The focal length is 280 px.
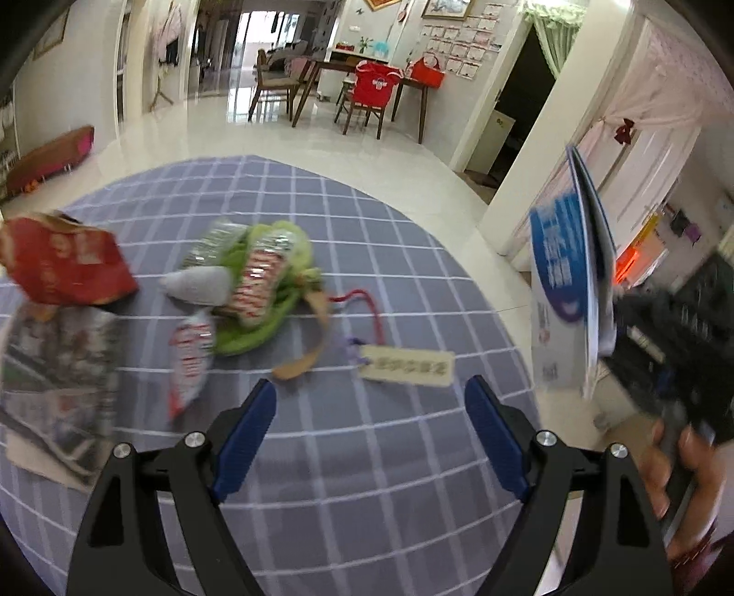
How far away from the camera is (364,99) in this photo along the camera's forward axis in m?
2.11

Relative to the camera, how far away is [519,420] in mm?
79

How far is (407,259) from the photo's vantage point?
249mm

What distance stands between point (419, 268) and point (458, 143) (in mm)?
2711

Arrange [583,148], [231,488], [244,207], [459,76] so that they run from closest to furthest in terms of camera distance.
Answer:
[231,488] < [244,207] < [583,148] < [459,76]

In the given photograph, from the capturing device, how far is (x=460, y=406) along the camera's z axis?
17.4 centimetres

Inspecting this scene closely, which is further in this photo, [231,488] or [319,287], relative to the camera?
[319,287]

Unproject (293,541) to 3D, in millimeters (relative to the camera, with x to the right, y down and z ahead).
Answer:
(-38, 116, 100)

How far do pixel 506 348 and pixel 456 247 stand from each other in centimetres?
149.5

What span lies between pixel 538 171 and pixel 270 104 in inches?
114.02

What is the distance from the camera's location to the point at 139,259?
0.570 ft

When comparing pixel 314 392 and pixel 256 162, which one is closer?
pixel 314 392

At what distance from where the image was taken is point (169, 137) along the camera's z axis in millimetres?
1713

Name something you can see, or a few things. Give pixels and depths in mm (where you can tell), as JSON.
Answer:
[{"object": "grey checked tablecloth", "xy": [358, 463], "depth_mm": 137}, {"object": "cream tag", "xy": [406, 367], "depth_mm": 172}, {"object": "red bag", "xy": [64, 264]}, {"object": "red-and-white wrapper", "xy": [258, 287], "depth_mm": 166}, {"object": "curled brown paper strip", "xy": [291, 371], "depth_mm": 158}, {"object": "flattened blue-and-white box", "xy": [567, 284], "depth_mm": 122}]

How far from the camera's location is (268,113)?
235.7 cm

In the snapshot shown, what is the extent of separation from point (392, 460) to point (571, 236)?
0.16m

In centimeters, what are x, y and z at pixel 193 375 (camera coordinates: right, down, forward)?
(-9.7, 3.7, 13.0)

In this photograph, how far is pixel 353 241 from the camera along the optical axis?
24.5 cm
